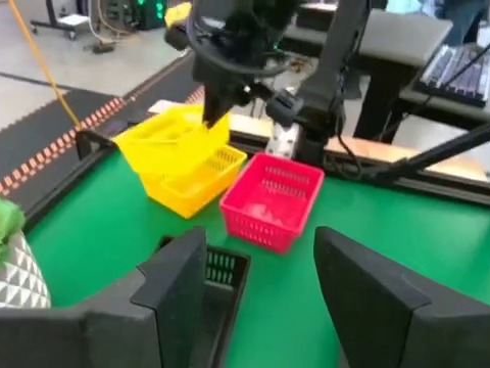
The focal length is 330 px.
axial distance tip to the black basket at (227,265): 24.8 centimetres.
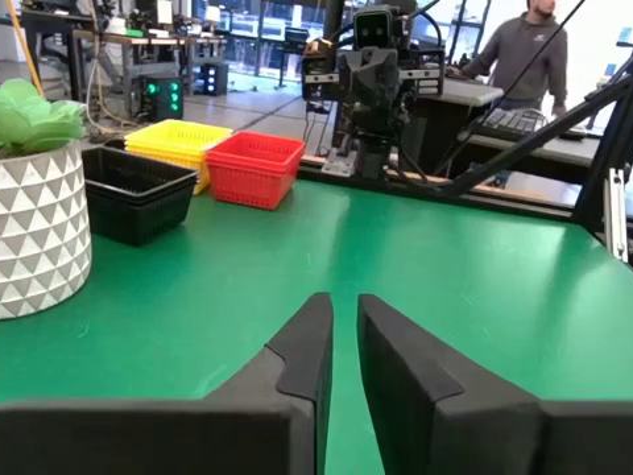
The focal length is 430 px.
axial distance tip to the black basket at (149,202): 32.2 centimetres.
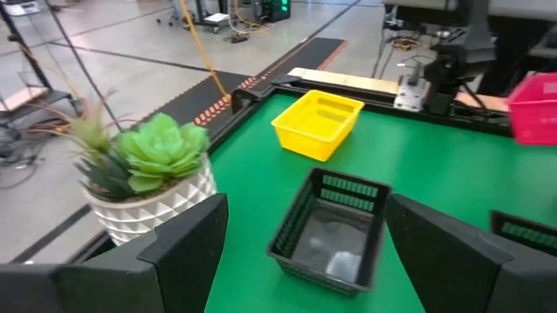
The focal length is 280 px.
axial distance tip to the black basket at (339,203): 26.5 centimetres.
